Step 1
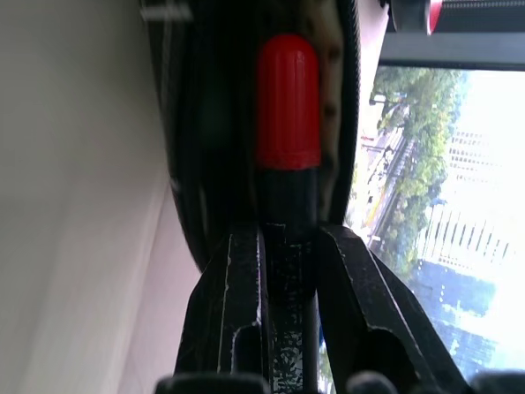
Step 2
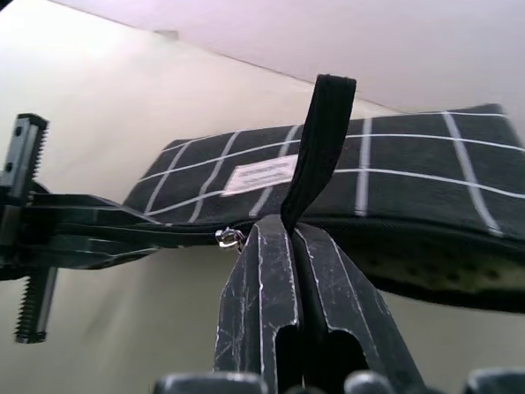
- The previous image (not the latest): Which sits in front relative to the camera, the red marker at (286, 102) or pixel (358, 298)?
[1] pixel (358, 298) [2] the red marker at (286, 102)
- 1
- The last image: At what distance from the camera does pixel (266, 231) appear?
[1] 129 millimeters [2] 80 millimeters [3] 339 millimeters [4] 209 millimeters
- 2
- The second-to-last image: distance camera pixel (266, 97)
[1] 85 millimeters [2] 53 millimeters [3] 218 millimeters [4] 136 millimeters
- 1
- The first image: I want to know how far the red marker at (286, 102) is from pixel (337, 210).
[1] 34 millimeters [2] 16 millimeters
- 1
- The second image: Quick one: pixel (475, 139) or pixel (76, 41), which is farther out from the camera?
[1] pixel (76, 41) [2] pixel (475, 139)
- 1
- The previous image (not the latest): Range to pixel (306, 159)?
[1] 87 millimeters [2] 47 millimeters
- 1
